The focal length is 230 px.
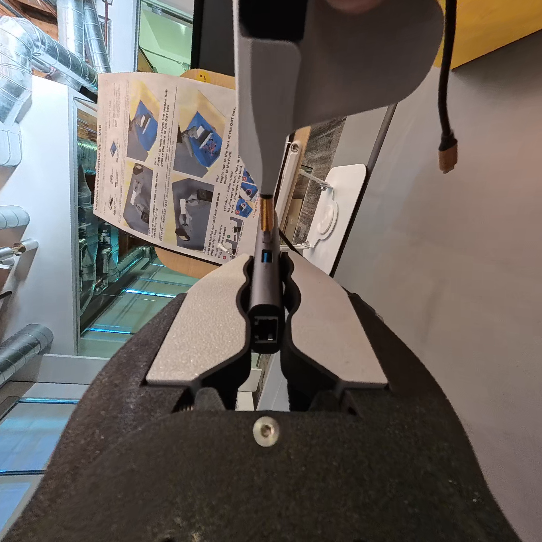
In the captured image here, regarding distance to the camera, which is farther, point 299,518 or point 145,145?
point 145,145

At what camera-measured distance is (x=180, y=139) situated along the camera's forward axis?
38.7 centimetres

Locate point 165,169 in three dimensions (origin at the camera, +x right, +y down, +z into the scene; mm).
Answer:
(-188, -182, 406)

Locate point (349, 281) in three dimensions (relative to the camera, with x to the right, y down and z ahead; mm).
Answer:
(132, 17, 389)

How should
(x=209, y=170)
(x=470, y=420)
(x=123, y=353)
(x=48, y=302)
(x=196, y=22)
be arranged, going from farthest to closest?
(x=48, y=302) → (x=196, y=22) → (x=209, y=170) → (x=470, y=420) → (x=123, y=353)

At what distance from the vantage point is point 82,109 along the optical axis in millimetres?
2237

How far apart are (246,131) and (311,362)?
0.255 feet

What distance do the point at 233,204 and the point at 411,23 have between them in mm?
360

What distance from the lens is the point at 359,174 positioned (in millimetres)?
413

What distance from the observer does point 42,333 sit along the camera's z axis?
2.596 meters

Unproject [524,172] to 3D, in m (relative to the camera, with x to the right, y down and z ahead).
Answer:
(0.205, -0.080, 0.187)

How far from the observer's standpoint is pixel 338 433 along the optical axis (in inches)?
1.95

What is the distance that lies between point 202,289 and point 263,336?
0.032m

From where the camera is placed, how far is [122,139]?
0.439 m

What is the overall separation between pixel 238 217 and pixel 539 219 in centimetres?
35.3

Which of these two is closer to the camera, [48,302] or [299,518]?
[299,518]

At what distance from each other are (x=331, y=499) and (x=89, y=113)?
11.299ft

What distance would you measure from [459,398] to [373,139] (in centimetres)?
39.2

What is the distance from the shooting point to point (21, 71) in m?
1.781

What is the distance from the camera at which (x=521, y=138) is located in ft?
0.634

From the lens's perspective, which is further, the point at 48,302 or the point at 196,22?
the point at 48,302

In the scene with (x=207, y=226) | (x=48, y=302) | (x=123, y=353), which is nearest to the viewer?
(x=123, y=353)

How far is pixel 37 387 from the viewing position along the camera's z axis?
2.688m
